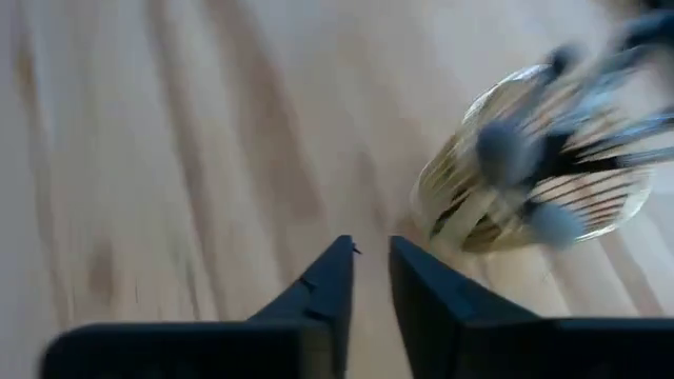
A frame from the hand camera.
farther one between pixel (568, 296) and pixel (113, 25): pixel (113, 25)
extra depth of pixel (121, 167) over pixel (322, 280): 0.173 m
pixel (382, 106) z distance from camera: 0.265 m
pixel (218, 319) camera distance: 0.220 m
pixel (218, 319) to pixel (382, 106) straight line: 0.191 m
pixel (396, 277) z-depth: 0.095 m
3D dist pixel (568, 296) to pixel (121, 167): 0.326 m
